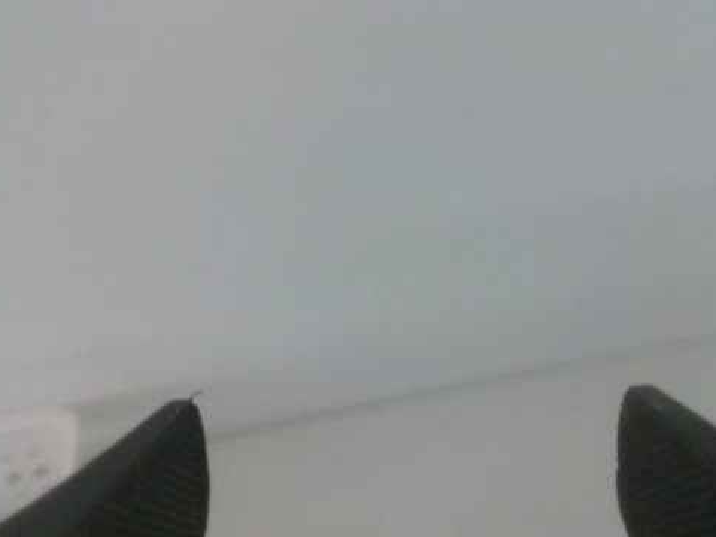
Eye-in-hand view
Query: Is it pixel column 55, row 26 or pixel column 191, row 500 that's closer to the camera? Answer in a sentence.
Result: Pretty sure it's pixel column 191, row 500.
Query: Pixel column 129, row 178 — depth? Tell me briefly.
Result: Approximately 46.2 cm.
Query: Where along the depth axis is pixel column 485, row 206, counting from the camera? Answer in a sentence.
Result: I'd estimate 53.3 cm.
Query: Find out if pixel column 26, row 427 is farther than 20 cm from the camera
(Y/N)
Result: Y
